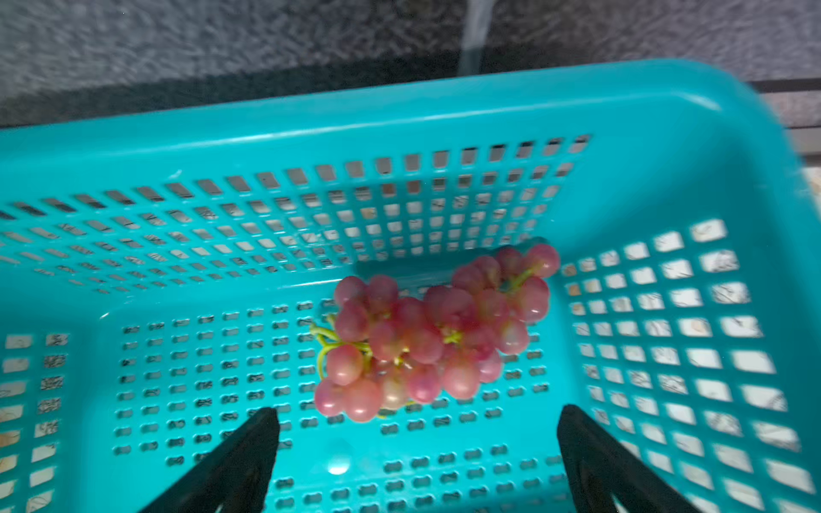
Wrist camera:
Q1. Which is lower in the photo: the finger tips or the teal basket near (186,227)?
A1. the finger tips

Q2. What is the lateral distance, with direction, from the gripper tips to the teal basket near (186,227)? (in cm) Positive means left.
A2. 11.3

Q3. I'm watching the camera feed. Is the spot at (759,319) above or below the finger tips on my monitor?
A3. above

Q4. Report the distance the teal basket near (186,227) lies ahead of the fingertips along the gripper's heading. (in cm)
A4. 6.9

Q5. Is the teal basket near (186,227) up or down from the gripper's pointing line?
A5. up

